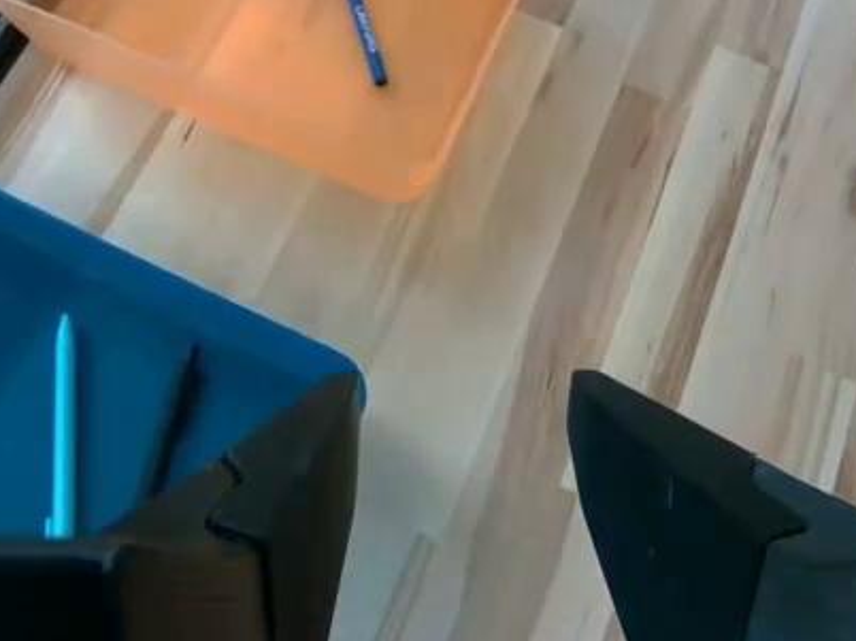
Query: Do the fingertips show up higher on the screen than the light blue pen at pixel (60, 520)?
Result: Yes.
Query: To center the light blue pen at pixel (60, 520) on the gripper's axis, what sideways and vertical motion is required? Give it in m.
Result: It's 0.173m left and 0.154m down.
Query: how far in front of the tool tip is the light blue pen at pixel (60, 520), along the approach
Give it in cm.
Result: Around 16.3cm forward.
